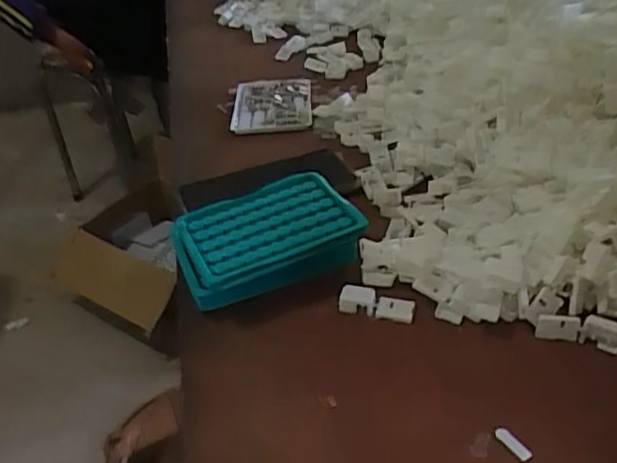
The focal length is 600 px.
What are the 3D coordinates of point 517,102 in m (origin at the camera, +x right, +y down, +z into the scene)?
(0.211, -0.130, 0.610)

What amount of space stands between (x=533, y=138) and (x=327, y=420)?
353mm

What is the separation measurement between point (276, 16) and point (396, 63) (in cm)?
33.9

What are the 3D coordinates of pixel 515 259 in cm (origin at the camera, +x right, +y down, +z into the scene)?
(15.4, 2.1, 44.7)

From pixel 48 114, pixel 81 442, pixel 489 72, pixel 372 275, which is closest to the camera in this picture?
pixel 372 275

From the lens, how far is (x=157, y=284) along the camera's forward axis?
1480 millimetres

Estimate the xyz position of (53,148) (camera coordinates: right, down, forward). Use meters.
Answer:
(-0.969, -0.314, 2.286)

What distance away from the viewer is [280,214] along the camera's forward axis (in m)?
0.506

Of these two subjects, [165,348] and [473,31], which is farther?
[165,348]

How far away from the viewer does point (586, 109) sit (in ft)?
1.888

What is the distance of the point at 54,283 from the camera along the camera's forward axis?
5.522ft

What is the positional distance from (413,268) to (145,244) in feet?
4.548

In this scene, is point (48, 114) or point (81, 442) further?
point (48, 114)

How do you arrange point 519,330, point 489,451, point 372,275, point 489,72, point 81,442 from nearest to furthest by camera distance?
point 489,451 < point 519,330 < point 372,275 < point 489,72 < point 81,442

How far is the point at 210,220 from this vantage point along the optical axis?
0.504 m

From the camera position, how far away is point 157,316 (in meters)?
1.428

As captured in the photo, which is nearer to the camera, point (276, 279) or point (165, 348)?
point (276, 279)

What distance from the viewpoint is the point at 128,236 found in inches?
68.72

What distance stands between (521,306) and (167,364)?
114.4 cm

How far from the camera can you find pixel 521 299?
42.7 cm

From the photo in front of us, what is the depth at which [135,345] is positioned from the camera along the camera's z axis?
58.62 inches

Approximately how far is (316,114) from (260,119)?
7.0cm

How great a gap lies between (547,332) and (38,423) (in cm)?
140.5
